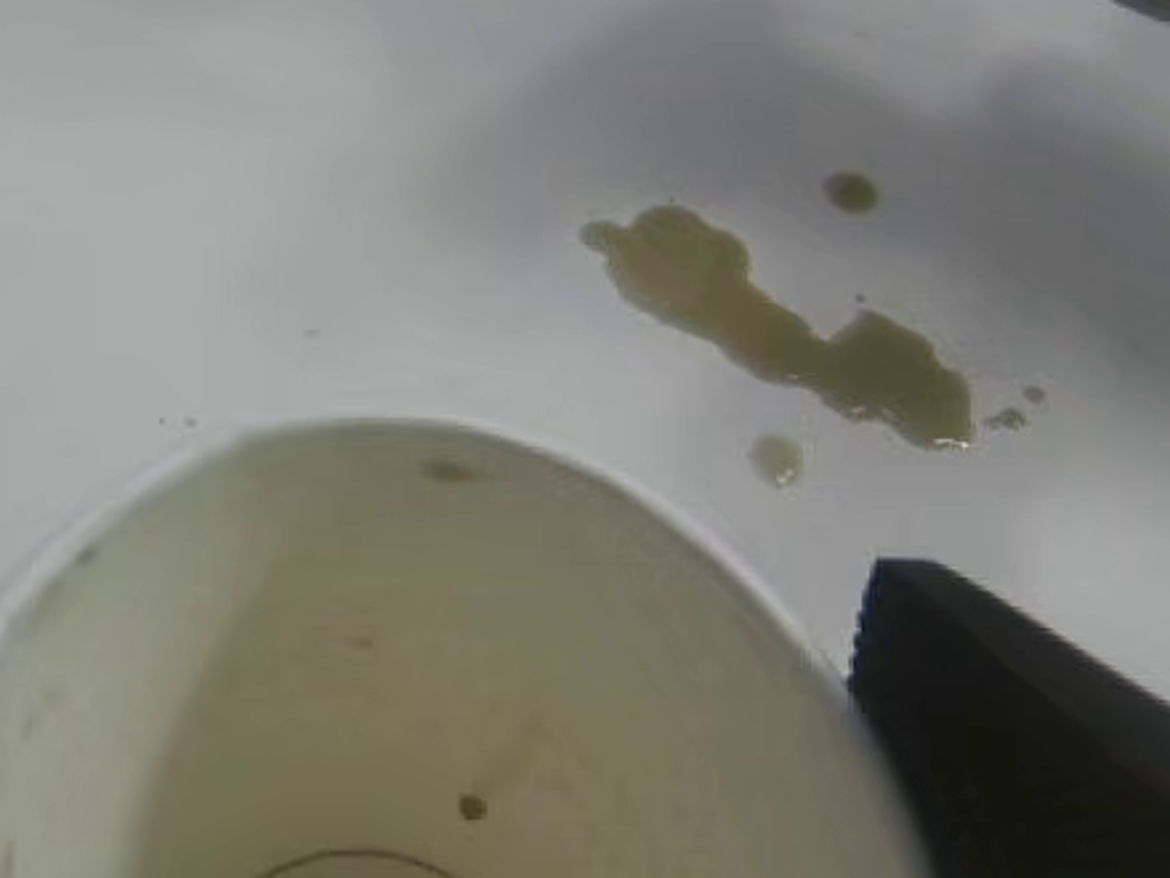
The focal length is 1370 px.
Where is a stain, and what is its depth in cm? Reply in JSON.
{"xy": [676, 264], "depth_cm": 28.4}
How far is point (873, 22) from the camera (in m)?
0.330
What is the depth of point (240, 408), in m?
0.259
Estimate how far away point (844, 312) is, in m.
0.279
